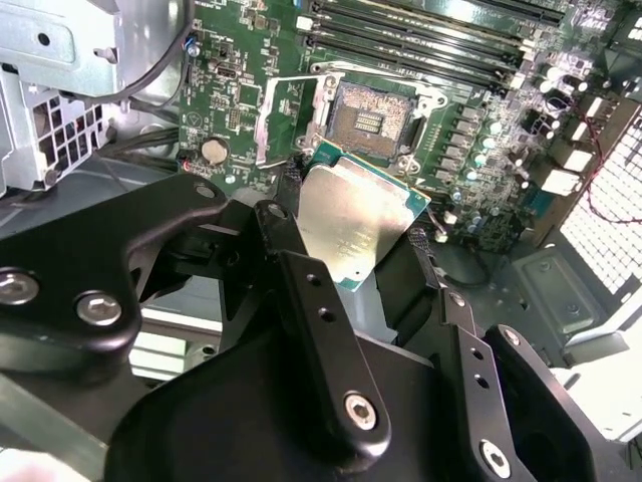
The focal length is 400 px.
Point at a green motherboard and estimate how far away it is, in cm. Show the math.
Location: (455, 94)
Edges: (181, 126), (599, 126)
Size in pixels = 599 - 181 = 418 px
Physical size ~ 31.2 cm
Depth = focal length * physical size / size in pixels = 400 * 31.2 / 418 = 29.9 cm
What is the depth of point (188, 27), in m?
0.254
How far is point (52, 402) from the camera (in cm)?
5.6
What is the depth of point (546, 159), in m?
0.306
